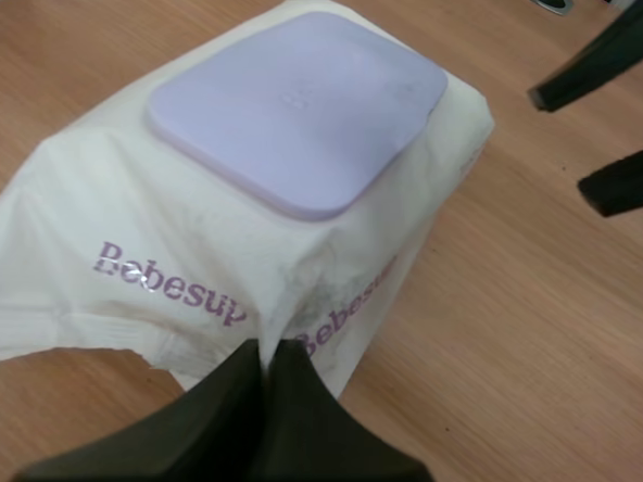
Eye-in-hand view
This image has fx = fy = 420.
**Checking: how far is the pack @ (183, 237) from my camera right now in m?**
0.119 m

**If I'm looking through this camera, how far away is the point at (23, 146) in m?**
0.196 m

**What depth would a depth sensor at the camera report for the point at (316, 83) in m?**
0.151 m

**Check whether the point at (82, 319) lies at a greater depth than the point at (537, 21). Yes or no?**
No

**Depth estimate for the point at (320, 203), please. Answer in m.**
0.123 m

**The point at (516, 181) is how far from the camera in m?**
0.287 m

**Checking: how far is the point at (123, 318) from my camera right now in m?**
0.129 m

